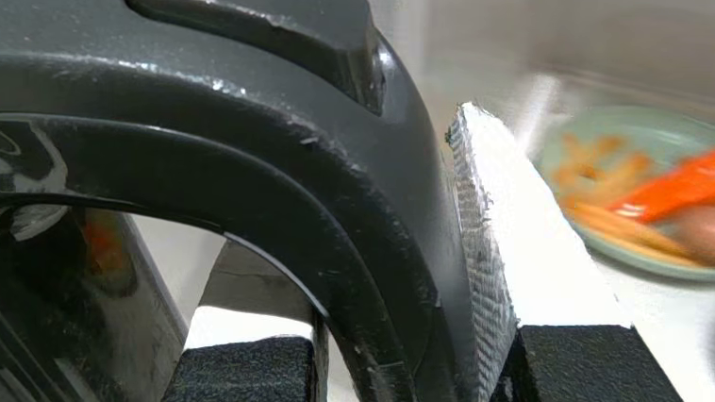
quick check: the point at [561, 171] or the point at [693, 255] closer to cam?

the point at [693, 255]

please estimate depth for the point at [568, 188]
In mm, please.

509 mm

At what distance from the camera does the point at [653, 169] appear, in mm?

519 mm

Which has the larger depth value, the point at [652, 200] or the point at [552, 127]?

the point at [552, 127]

